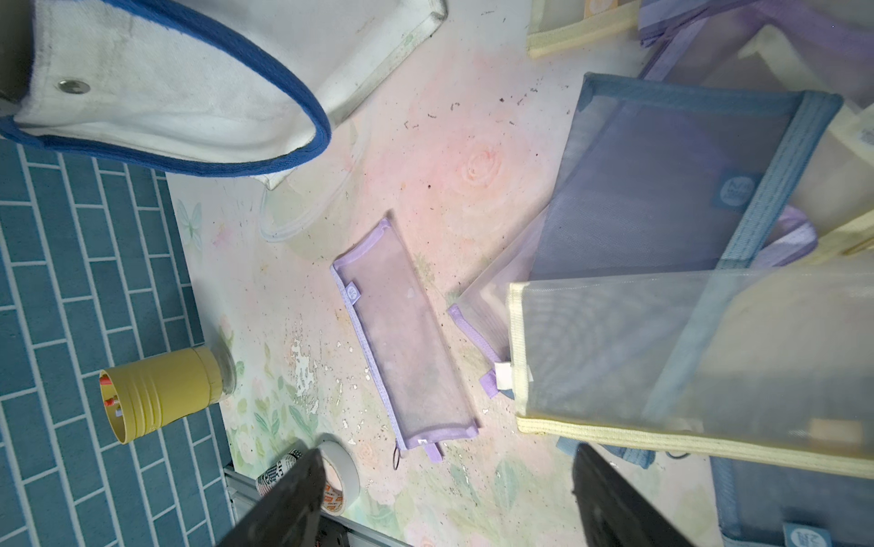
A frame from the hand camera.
From the wrist camera, does the lilac pouch at pixel (393,317) show up left or right of the gripper? Tell me briefly.
Looks like left.
If the gripper moves 40 cm in the direction it points, is it still short of the lilac pouch at pixel (393,317), or not? True or false?
false
